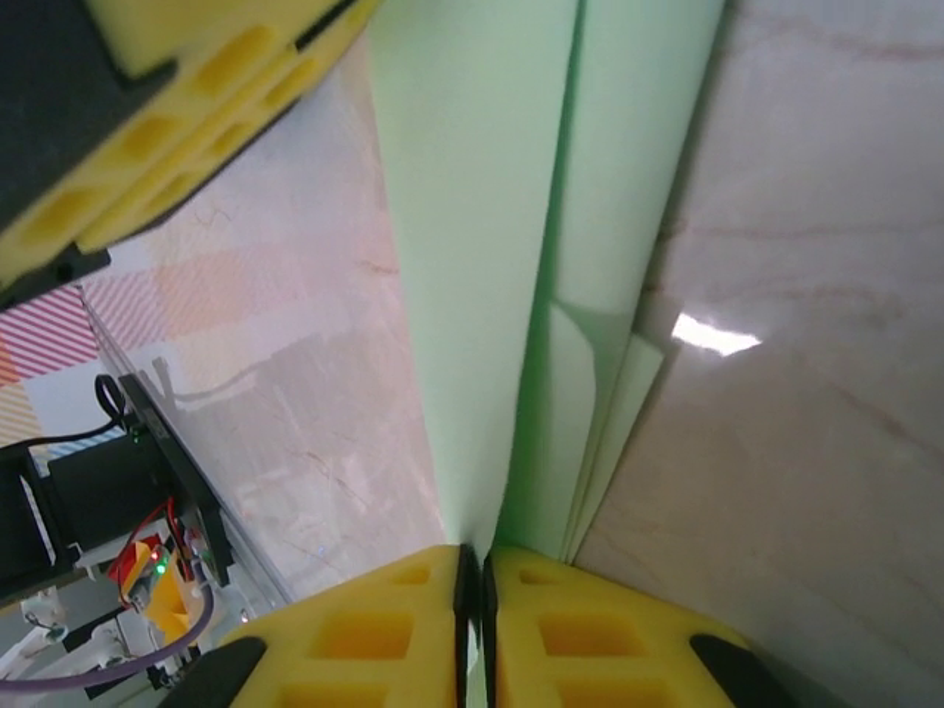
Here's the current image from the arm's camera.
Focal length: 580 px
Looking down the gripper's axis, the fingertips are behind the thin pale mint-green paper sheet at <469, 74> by 0.007 metres.
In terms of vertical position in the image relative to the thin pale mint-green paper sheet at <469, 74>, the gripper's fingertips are further down.
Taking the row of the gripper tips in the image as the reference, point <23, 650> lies below it.
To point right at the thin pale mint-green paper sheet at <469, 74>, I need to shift 0.001 metres to the left and 0.072 metres up.
